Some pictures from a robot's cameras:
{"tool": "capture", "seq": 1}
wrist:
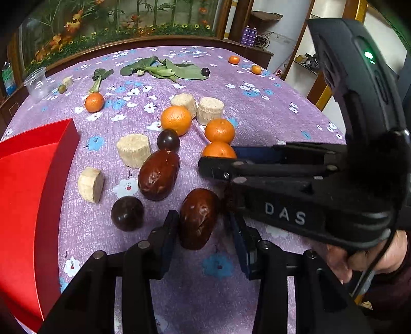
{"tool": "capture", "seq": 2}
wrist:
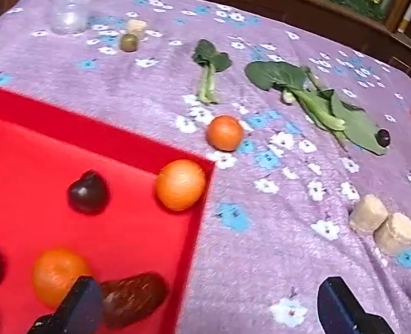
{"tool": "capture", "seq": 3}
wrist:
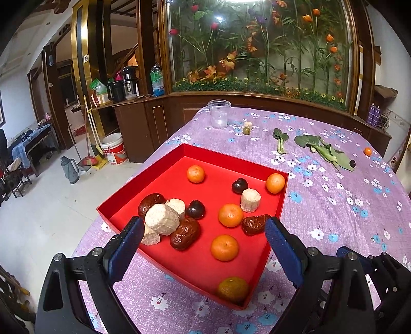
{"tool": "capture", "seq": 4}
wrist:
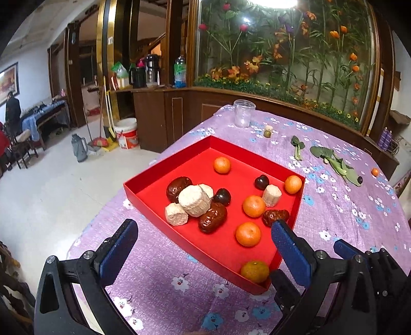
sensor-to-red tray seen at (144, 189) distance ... 10.0 in
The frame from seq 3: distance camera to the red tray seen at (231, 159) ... 12.1 in
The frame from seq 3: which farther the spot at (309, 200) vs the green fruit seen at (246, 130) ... the green fruit seen at (246, 130)
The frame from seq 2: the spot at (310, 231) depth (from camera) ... 10.6 in
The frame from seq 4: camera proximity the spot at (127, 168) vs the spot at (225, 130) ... the spot at (225, 130)
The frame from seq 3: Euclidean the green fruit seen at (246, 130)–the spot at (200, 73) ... 42.7 in
